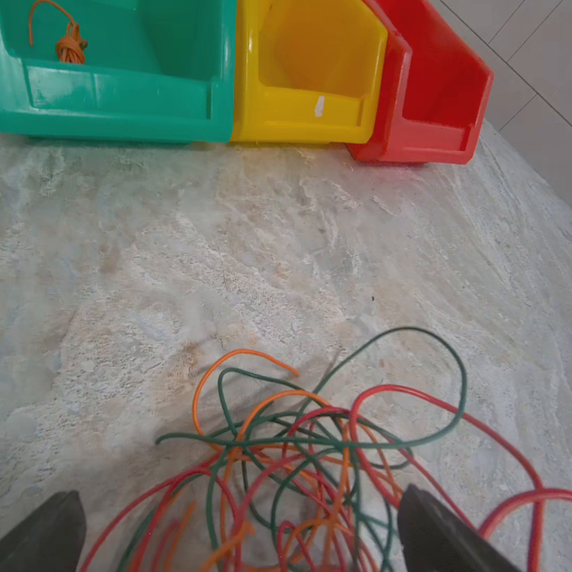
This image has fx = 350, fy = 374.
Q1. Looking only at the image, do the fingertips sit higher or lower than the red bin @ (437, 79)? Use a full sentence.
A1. In the image, the fingertips appear lower than the red bin @ (437, 79).

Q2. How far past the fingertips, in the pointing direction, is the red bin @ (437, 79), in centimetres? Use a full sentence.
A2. Looking down the gripper's axis, the fingertips are behind the red bin @ (437, 79) by 31.3 cm.

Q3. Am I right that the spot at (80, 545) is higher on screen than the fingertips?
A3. No.

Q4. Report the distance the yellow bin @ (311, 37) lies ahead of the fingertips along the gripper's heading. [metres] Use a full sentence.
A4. Only counting the approach direction, the yellow bin @ (311, 37) is forward of the fingertip plane by 0.289 m.

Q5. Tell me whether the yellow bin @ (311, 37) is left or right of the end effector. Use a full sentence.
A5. Relative to the gripper, the yellow bin @ (311, 37) is on the right.

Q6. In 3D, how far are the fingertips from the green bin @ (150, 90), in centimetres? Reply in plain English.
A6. Straight-line range from the fingertips to the green bin @ (150, 90): 18.4 cm.

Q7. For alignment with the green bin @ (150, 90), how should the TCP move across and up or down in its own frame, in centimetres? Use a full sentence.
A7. In the gripper frame, pointing the fingers straight at the green bin @ (150, 90) calls for a shift of 4.8 cm to the left and 9.8 cm up.

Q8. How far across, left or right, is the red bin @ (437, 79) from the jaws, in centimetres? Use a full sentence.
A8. Lining my fingers up with the red bin @ (437, 79) takes a sideways move of 17.9 cm to the right.

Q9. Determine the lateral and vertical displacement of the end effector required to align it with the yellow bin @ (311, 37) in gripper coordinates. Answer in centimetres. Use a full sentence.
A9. Aligning the claw with the yellow bin @ (311, 37) in gripper coordinates takes 5.6 cm to the right and 14.1 cm up.

